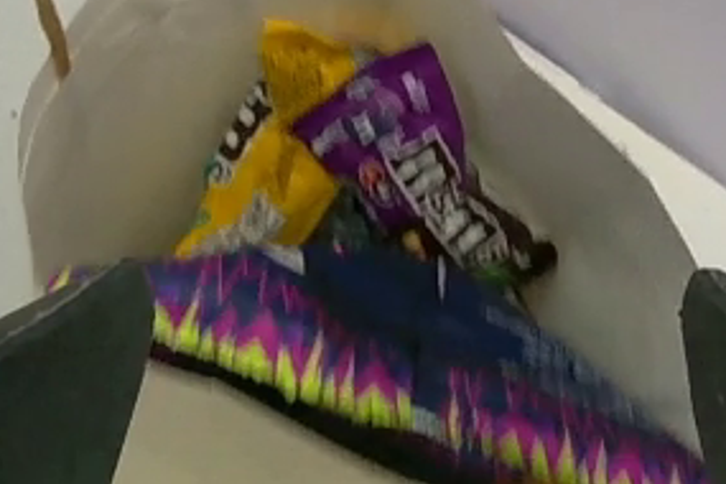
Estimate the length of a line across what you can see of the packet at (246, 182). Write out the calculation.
Real size ~ 5.0 cm
Endpoints: (209, 162), (316, 221)
Size in pixels = sqrt((316 - 209)**2 + (221 - 162)**2) = 122 px
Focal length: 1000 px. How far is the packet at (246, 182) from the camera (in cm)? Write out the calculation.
Depth = focal length * real size / size in pixels = 1000 * 5.0 / 122 = 41.0 cm
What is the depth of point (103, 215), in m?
0.36
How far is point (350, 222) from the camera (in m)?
0.40
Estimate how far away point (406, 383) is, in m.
0.26
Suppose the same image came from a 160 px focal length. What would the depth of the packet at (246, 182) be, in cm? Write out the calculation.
Depth = focal length * real size / size in pixels = 160 * 5.0 / 122 = 6.6 cm
